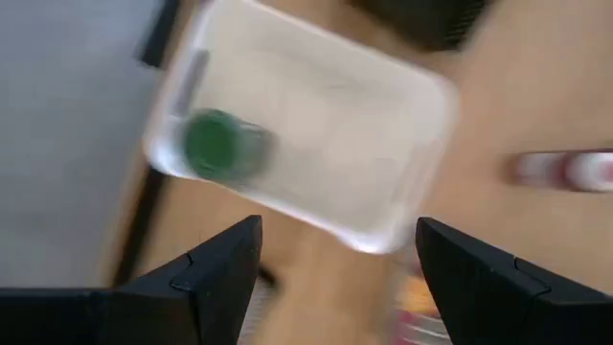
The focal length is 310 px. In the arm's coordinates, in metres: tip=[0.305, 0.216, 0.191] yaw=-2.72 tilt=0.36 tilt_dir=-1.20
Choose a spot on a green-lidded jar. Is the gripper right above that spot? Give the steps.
Green-lidded jar: pixel (215, 144)
Going straight down, the gripper lands at: (317, 197)
Error right in the image ≈ -0.067 m
Error up in the image ≈ 0.040 m
Image right, in the arm's axes = (cos(yaw), sin(yaw)) = (cos(-2.72), sin(-2.72)) = (-0.912, -0.409)
Image up, in the arm's axes = (-sin(yaw), cos(yaw)) = (0.409, -0.912)
Move = error right × image right + error up × image up = -0.067 × (-0.912, -0.409) + 0.040 × (0.409, -0.912) = (0.077, -0.009) m
Goal = tip + move = (0.305, 0.216) + (0.077, -0.009) = (0.382, 0.207) m
Length of the move = √(0.077² + (-0.009)²) = 0.078 m
Lined up (within 0.02 m)? 0.078 ≥ 0.02, so no
